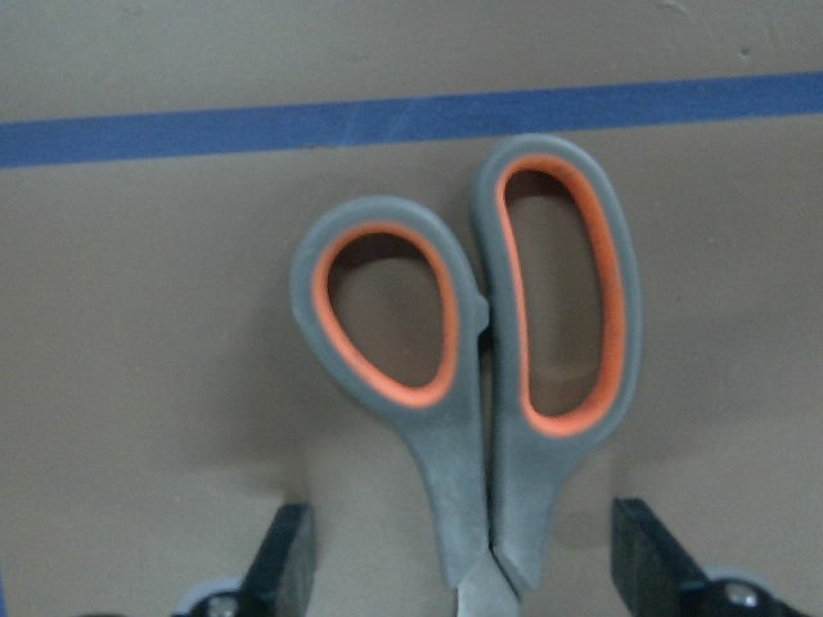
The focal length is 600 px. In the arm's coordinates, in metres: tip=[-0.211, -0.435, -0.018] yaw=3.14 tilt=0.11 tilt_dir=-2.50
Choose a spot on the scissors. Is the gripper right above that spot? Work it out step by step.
Scissors: at (493, 536)
Where the gripper would land: (459, 525)
Error right in the picture ~ 0.007 m
Error up in the picture ~ 0.002 m
Picture right, in the arm's axes = (cos(yaw), sin(yaw)) = (cos(3.14), sin(3.14)) = (-1.000, 0.002)
Picture up, in the arm's axes = (-sin(yaw), cos(yaw)) = (-0.002, -1.000)
Move = error right * picture right + error up * picture up = 0.007 * (-1.000, 0.002) + 0.002 * (-0.002, -1.000) = (-0.007, -0.002) m
Target = tip + move = (-0.211, -0.435) + (-0.007, -0.002) = (-0.218, -0.437) m
Length of the move = sqrt((-0.007)**2 + (-0.002)**2) = 0.007 m
Lined up (within 0.02 m)? 0.007 < 0.02, so yes
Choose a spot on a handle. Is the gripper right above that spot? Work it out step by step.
Handle: at (538, 449)
Where the gripper would land: (459, 525)
Error right in the picture ~ 0.017 m
Error up in the picture ~ 0.025 m
Picture right, in the arm's axes = (cos(yaw), sin(yaw)) = (cos(3.14), sin(3.14)) = (-1.000, 0.002)
Picture up, in the arm's axes = (-sin(yaw), cos(yaw)) = (-0.002, -1.000)
Move = error right * picture right + error up * picture up = 0.017 * (-1.000, 0.002) + 0.025 * (-0.002, -1.000) = (-0.017, -0.025) m
Target = tip + move = (-0.211, -0.435) + (-0.017, -0.025) = (-0.228, -0.460) m
Length of the move = sqrt((-0.017)**2 + (-0.025)**2) = 0.030 m
Lined up (within 0.02 m)? 0.030 >= 0.02, so no
